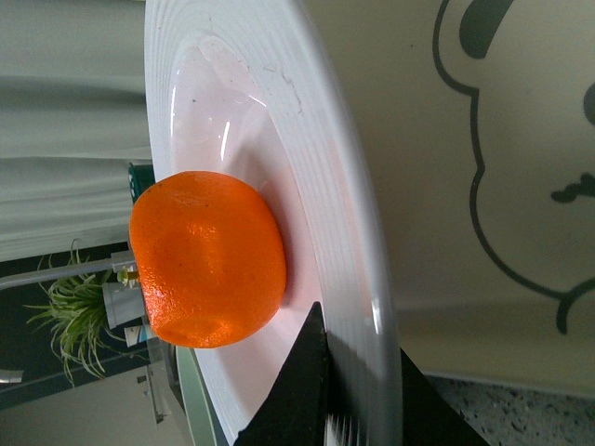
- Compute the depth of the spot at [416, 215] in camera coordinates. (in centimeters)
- about 12.8 cm
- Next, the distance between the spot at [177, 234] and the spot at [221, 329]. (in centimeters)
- about 4.0 cm
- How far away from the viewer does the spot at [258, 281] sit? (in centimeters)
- about 14.7 cm
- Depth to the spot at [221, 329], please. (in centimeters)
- about 14.3 cm
